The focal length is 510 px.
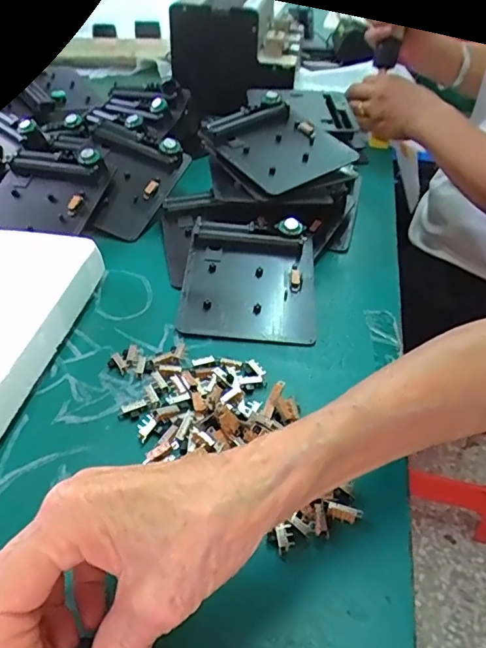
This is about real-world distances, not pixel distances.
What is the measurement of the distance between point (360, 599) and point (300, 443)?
0.103m

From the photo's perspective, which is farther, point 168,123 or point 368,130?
point 368,130

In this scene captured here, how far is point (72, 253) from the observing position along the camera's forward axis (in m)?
0.407

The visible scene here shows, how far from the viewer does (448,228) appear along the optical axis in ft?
2.526

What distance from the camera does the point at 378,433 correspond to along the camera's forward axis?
0.246 m

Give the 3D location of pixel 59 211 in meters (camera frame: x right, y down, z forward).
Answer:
(-0.177, -0.108, 0.492)

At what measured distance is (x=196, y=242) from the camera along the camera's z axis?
0.466 meters

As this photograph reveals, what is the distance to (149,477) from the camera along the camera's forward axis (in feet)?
0.668

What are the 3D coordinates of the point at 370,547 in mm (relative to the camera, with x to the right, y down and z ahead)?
(70, 123, 280)

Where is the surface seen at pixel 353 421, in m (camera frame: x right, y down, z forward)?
(0.051, 0.045, 0.235)

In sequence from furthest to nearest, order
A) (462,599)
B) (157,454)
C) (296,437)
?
(462,599) > (157,454) > (296,437)

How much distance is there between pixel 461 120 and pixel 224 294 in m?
0.405

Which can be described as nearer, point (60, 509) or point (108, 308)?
point (60, 509)

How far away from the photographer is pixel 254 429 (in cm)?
31.9

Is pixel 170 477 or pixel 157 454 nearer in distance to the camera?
pixel 170 477

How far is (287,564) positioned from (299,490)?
0.082 meters

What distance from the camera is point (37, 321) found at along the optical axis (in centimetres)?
34.9

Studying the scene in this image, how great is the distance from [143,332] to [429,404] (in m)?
0.227

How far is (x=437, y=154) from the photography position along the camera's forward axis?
688mm

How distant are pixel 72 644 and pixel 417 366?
205 mm

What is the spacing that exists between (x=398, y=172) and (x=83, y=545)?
2.677 ft

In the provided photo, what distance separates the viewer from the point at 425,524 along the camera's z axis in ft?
3.655

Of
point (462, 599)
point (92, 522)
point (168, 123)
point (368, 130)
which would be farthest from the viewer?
point (462, 599)
